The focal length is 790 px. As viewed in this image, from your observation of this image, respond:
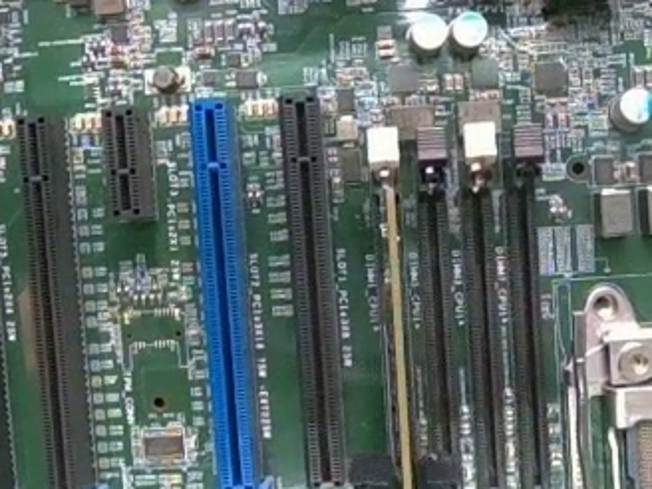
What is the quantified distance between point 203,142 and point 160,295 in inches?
1.54

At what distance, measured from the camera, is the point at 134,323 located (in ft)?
0.62

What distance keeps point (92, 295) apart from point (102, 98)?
1.86 inches

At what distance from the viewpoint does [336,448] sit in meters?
0.18

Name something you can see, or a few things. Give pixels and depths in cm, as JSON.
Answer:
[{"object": "motherboard", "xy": [20, 52], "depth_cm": 18.9}]

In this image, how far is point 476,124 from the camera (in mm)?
164

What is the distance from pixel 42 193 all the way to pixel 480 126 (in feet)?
0.33

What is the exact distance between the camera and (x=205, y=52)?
0.18m

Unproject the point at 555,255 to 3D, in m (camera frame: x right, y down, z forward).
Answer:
(0.054, 0.003, 0.181)

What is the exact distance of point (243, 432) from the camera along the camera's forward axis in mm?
180

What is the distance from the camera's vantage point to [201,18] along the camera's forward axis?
0.18 metres

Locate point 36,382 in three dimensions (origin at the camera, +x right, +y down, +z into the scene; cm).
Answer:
(-7.0, 3.4, 19.3)

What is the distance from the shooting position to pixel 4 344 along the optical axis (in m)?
0.19

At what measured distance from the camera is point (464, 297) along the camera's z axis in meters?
0.18

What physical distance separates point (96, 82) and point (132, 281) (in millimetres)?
48
